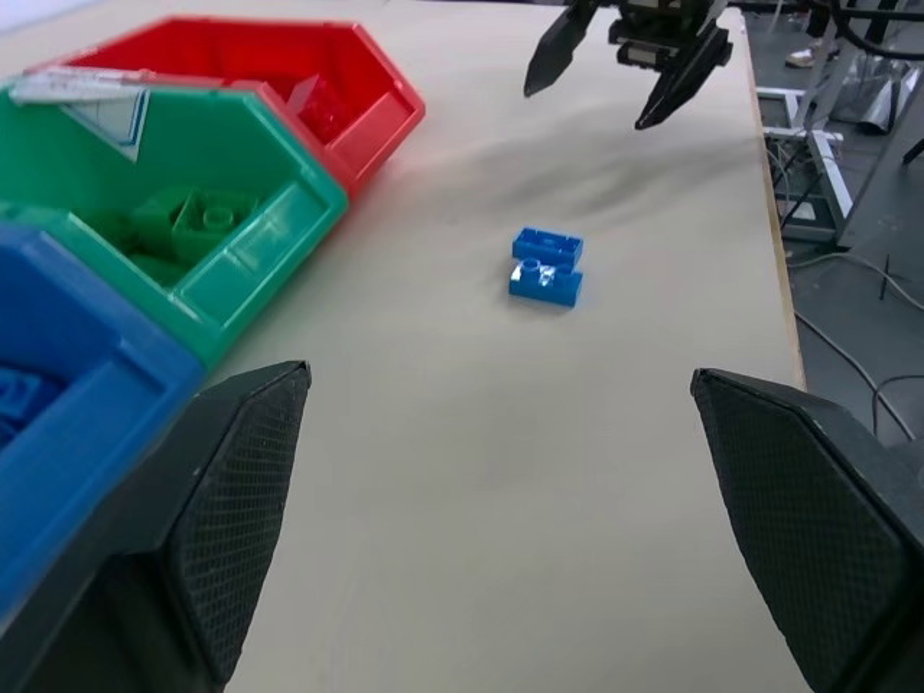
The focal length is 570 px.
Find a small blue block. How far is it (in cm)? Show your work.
Location: (553, 249)
Endpoints: (515, 241), (580, 254)
Size in pixels = sqrt((580 - 515)^2 + (254 - 241)^2) = 66 px
Actual size: about 3.1 cm
Distance from the camera = focal length * actual size / size in pixels = 570 * 3.1 / 66 = 26.8 cm
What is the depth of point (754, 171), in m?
0.347
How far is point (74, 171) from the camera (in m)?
0.296
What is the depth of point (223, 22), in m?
0.360
